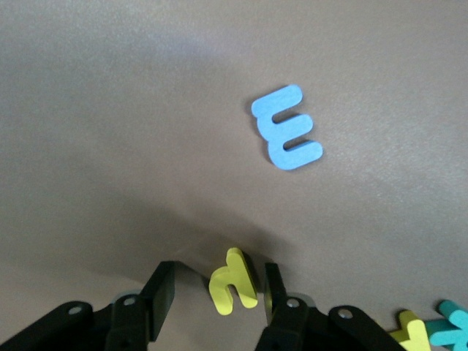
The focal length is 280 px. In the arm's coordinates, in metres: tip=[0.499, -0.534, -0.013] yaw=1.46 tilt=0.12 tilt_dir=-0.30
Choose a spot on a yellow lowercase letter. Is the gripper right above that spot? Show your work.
Yellow lowercase letter: pixel (234, 281)
Going straight down, the gripper lands at: (218, 285)
Offset right in the image ≈ 0.010 m
Offset up in the image ≈ 0.010 m
Image right, in the arm's axes = (cos(yaw), sin(yaw)) = (cos(1.46), sin(1.46)) = (0.111, 0.994)
Image up, in the arm's axes = (-sin(yaw), cos(yaw)) = (-0.994, 0.111)
Move = offset right × image right + offset up × image up = 0.010 × (0.111, 0.994) + 0.010 × (-0.994, 0.111) = (-0.009, 0.011) m
Target = tip + move = (0.499, -0.534) + (-0.009, 0.011) = (0.490, -0.523) m
Length of the move = √((-0.009)² + 0.011²) = 0.014 m
Lined up (within 0.02 m)? 0.014 < 0.02, so yes
